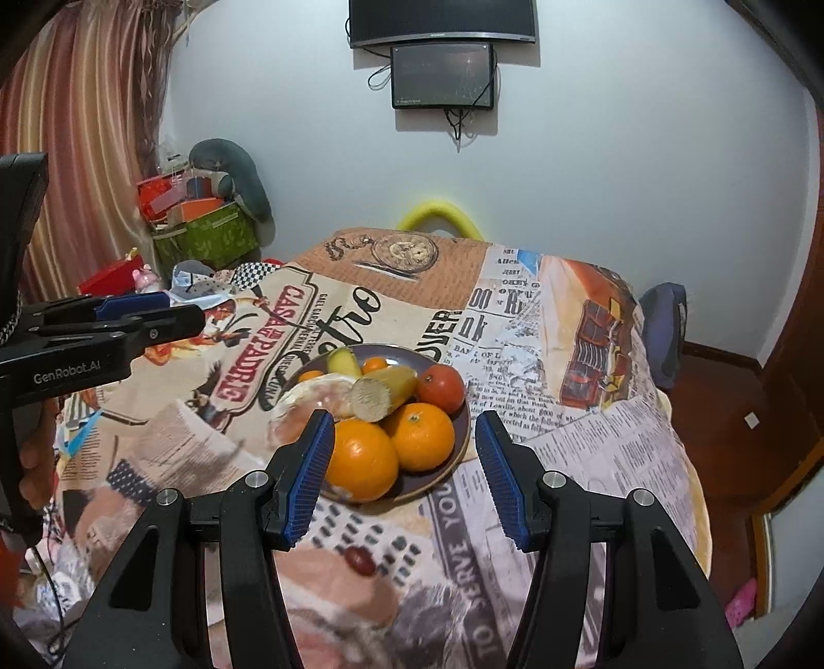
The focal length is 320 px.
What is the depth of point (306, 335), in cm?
43.7
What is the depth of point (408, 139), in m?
1.118
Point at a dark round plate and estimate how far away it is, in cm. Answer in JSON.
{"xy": [407, 486], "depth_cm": 24.9}
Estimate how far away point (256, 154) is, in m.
1.306
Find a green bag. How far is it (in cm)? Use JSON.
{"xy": [221, 235], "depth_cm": 132.4}
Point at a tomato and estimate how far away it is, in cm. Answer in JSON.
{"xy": [442, 389], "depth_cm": 29.4}
